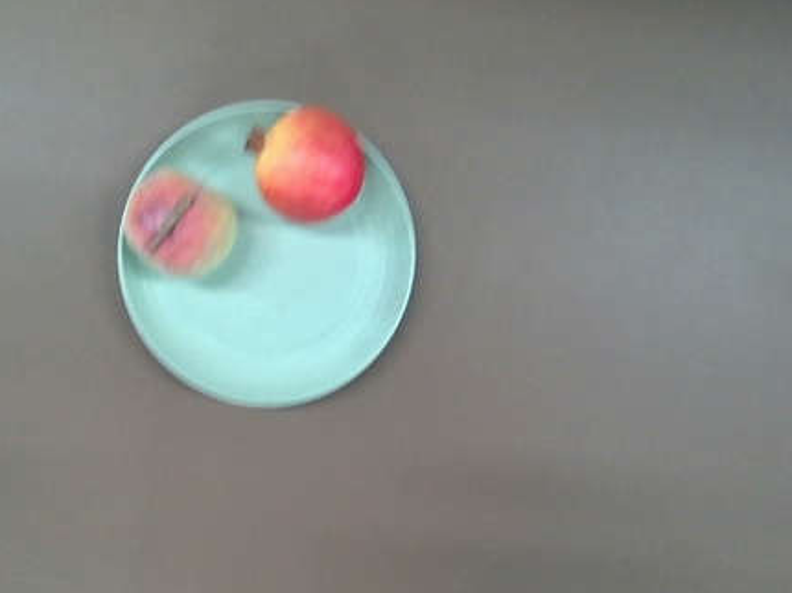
| 3D distance between the mint green plate at 304,301 and the red-yellow pomegranate-like fruit at 310,166 (centimeters) | 11.5 |
| the red-yellow pomegranate-like fruit at 310,166 real width (centimeters) | 7.7 |
| the mint green plate at 304,301 distance from lens (centimeters) | 57.0 |
